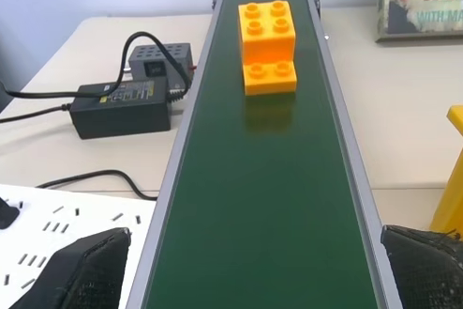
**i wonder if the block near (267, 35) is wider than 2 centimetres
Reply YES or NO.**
YES.

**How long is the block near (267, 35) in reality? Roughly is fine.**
6 centimetres.

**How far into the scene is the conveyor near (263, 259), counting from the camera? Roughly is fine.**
14 centimetres.

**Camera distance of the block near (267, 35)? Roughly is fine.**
22 centimetres.

